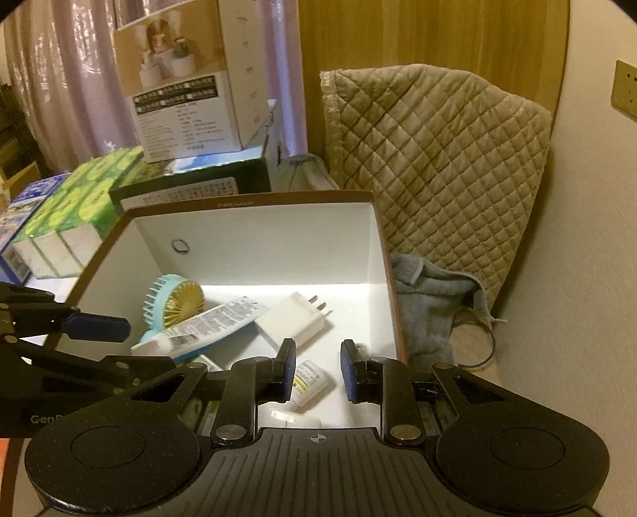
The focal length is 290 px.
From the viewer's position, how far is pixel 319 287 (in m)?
0.320

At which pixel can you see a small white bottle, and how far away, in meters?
(309,380), 0.223 meters

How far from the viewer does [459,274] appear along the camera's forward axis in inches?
21.11

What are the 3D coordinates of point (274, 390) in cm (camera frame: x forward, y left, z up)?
(9.1, 1.4, -3.7)

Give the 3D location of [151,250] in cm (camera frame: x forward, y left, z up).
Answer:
(29.3, 18.4, 2.7)

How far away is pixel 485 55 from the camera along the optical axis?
0.338 meters

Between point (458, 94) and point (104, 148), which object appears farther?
point (104, 148)

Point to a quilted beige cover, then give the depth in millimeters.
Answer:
[438, 167], 442 millimeters

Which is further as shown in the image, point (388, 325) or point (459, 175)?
point (459, 175)

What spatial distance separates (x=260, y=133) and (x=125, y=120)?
137.2 centimetres

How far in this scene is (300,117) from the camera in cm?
45.2

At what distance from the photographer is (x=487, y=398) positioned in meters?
0.067

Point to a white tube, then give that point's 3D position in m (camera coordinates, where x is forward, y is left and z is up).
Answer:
(207,324), at (0.259, 0.101, -0.046)

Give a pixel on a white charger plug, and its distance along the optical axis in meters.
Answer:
[295, 318], 0.265 meters

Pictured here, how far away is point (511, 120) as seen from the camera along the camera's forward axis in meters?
0.362

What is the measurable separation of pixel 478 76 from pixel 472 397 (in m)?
0.487

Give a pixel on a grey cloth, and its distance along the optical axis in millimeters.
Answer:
[430, 306], 563 millimeters

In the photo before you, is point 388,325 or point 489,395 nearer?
point 489,395

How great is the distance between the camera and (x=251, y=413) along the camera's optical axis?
6.5 centimetres

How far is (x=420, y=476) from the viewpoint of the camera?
1.70 inches

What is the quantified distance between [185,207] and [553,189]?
2.134ft

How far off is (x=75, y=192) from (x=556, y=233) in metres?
0.908

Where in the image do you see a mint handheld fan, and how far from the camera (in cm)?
(175, 300), 25.1 cm
